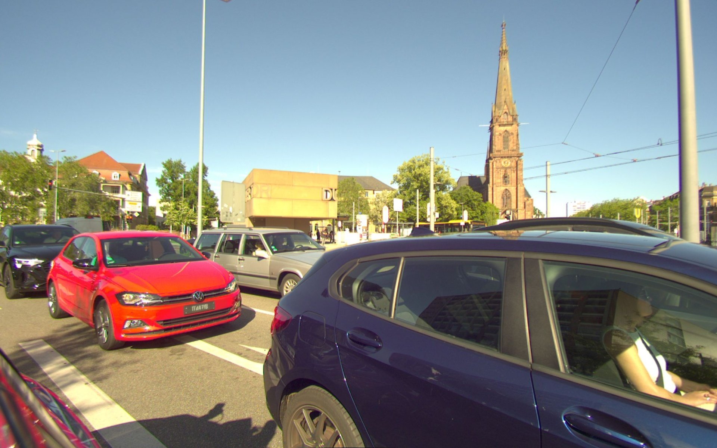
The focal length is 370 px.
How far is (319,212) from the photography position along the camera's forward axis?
132 feet

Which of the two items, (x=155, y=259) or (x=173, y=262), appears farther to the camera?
(x=155, y=259)

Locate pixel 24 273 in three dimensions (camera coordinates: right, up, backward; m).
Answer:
(-6.87, -1.03, -7.80)

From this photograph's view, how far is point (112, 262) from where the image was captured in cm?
590

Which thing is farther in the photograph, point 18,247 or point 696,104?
point 18,247

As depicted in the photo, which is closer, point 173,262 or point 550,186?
point 173,262

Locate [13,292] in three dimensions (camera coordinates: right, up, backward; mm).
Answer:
(-7196, -1441, -7899)

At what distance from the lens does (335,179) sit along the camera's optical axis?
4109 cm

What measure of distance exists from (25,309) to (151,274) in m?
4.33

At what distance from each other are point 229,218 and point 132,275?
10648 millimetres

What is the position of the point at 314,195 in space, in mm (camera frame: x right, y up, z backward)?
(-4125, 2906, -40140)

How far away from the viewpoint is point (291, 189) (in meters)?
39.2

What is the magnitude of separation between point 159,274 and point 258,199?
3401 cm

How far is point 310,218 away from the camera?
1571 inches

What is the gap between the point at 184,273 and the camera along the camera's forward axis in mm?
4957

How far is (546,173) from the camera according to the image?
3030cm

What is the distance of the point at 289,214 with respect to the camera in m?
39.0

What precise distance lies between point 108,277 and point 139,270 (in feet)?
1.10

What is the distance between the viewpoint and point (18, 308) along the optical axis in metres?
6.98

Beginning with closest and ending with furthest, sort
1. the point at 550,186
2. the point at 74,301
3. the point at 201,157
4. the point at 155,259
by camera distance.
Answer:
the point at 74,301 → the point at 155,259 → the point at 201,157 → the point at 550,186

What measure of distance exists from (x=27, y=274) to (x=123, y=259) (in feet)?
11.8

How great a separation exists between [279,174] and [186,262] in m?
34.0

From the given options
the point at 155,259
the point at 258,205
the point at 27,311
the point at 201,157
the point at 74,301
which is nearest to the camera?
the point at 74,301
